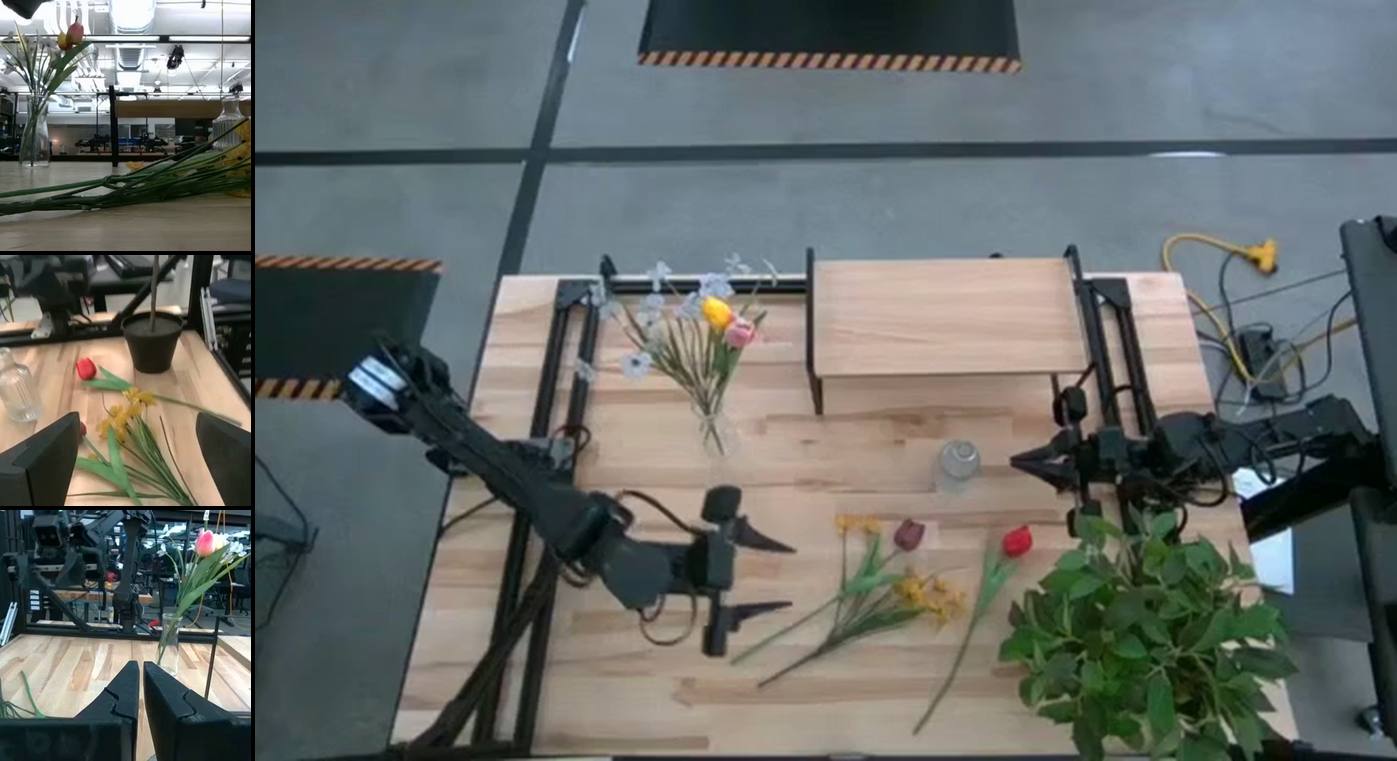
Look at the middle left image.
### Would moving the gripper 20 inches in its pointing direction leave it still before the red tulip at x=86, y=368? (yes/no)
No.

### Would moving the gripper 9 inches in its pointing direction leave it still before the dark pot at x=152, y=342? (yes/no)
Yes.

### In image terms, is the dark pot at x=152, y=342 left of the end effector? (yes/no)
No.

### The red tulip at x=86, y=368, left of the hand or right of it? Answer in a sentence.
The side of the gripper that the red tulip at x=86, y=368 is on is the left.

